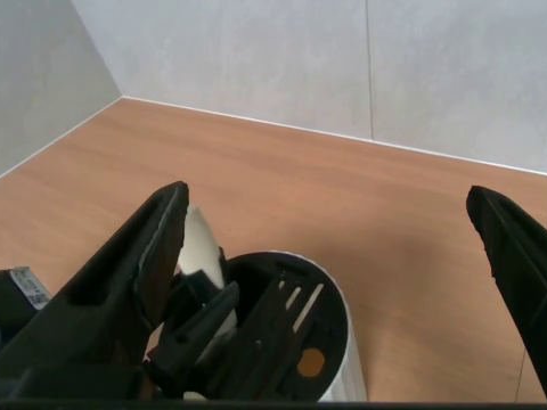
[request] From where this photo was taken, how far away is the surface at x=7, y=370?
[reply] The distance from the camera to the surface at x=7, y=370 is 65 mm.
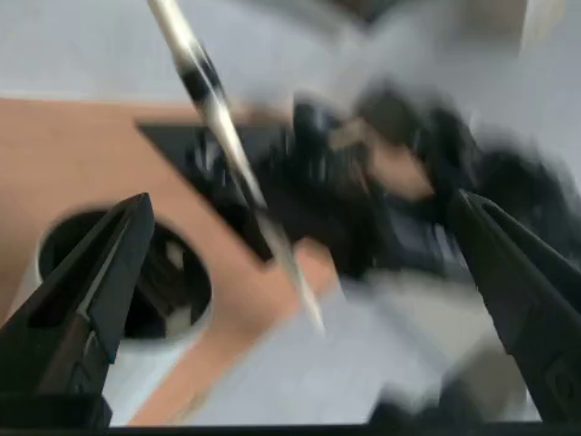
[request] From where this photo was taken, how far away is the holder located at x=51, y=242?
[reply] The distance from the camera to the holder located at x=51, y=242 is 262 mm.
